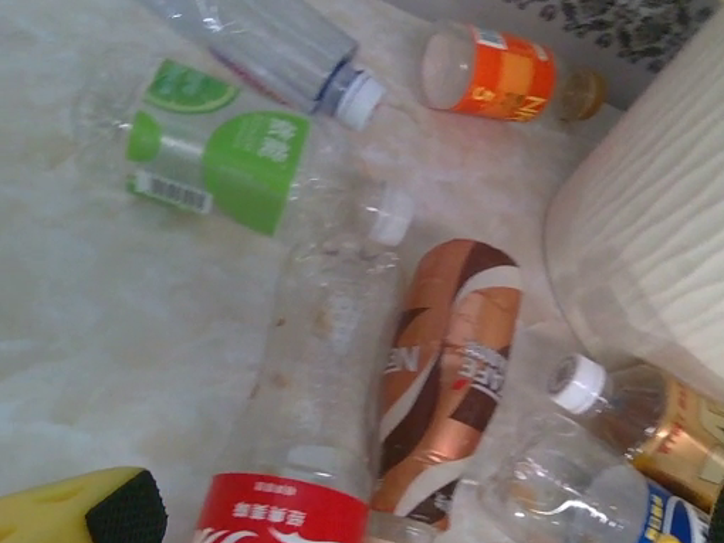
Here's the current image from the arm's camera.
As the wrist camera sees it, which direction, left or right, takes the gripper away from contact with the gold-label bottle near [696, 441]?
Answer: left
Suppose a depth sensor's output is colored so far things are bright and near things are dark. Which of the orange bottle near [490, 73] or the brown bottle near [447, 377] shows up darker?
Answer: the brown bottle
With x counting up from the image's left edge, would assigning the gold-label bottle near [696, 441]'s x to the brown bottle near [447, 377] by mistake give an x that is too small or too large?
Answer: too large
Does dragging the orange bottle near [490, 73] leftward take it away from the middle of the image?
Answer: no
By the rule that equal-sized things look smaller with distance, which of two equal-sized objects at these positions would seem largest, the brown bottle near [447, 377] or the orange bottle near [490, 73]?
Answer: the brown bottle
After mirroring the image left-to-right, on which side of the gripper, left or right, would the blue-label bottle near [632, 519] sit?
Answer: left
